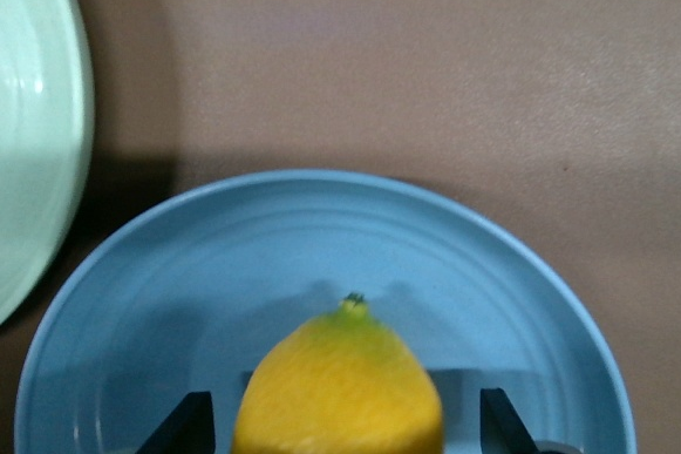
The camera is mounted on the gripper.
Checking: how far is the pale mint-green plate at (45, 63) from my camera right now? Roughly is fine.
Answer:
About 144 mm
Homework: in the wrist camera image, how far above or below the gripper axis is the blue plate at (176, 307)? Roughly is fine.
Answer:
33 mm up
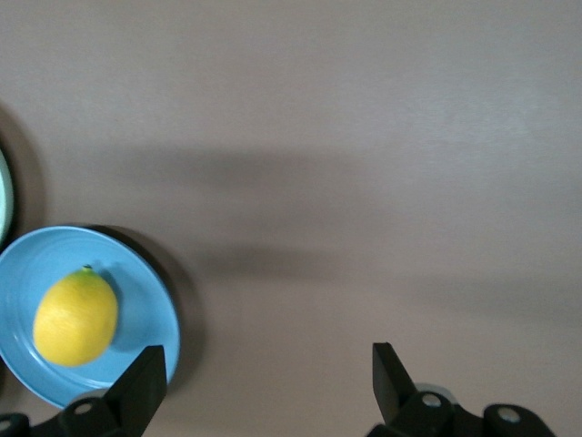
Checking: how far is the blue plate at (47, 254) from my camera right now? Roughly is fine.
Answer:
About 346 mm
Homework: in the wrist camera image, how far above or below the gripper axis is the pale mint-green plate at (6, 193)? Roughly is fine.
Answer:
65 mm up
